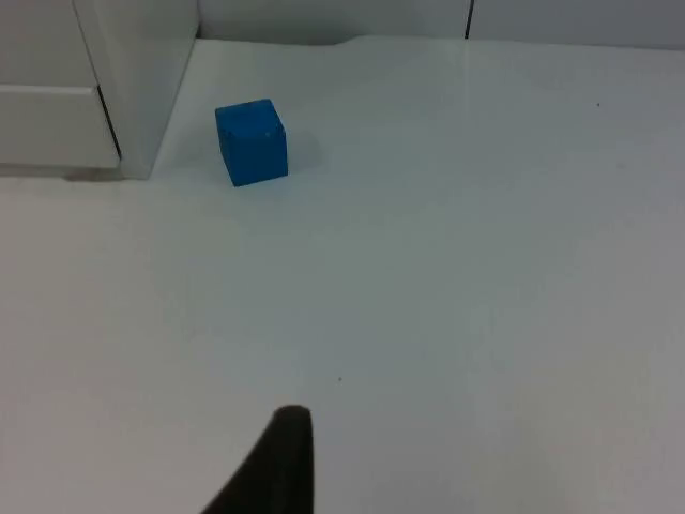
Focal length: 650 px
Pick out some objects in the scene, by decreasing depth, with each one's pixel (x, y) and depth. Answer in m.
- blue cube: [253, 145], 0.530 m
- white drawer cabinet: [85, 84], 0.484 m

